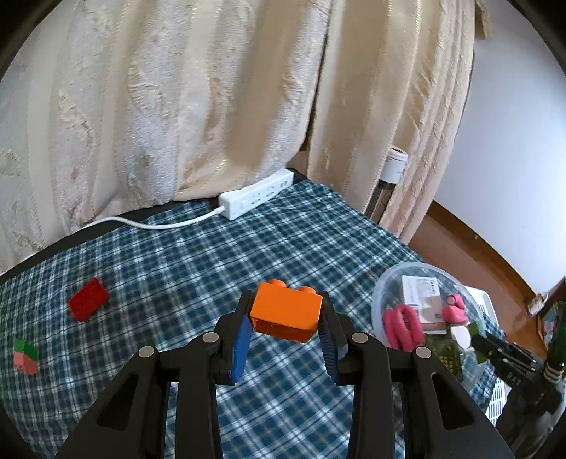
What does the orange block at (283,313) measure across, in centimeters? I'd put it at 3.1 centimeters.
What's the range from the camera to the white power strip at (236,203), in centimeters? The white power strip at (236,203) sits about 36.5 centimeters away.
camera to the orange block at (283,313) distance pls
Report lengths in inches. Roughly 3.7 inches from the viewpoint.
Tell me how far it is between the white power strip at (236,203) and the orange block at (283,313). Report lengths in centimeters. Best guess: 29.8 centimeters.
